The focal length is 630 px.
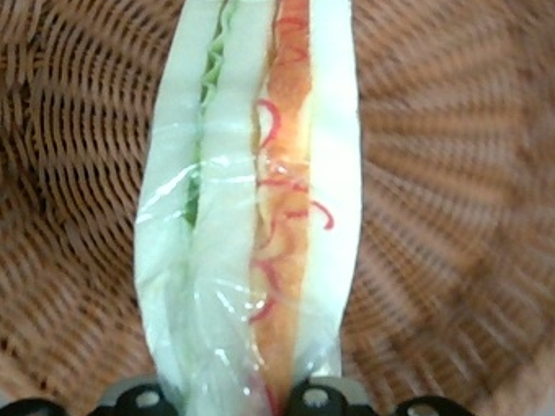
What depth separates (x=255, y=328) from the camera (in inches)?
4.95

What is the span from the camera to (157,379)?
128 millimetres

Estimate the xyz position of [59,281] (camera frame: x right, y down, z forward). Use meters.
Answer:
(-0.096, 0.032, 0.285)

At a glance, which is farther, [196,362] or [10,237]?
[10,237]

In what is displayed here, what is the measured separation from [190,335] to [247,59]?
2.50 inches

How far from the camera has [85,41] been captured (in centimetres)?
26.8

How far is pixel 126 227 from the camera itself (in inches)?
11.25

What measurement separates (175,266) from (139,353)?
173mm

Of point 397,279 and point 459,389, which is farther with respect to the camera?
point 397,279

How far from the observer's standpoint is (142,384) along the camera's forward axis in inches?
5.01

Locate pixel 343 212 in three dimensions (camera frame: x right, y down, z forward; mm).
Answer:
(14, 1, 135)

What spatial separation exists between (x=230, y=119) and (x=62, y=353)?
177 millimetres

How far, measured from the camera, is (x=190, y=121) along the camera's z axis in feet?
0.465

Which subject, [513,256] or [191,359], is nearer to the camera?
[191,359]

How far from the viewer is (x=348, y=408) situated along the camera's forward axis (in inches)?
4.69

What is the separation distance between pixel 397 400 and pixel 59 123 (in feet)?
0.615

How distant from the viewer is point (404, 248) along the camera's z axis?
27.8 cm

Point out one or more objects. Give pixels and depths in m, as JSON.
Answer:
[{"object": "sandwich", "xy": [250, 217], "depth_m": 0.131}, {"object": "reddish-brown wicker basket", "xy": [501, 70], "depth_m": 0.258}]
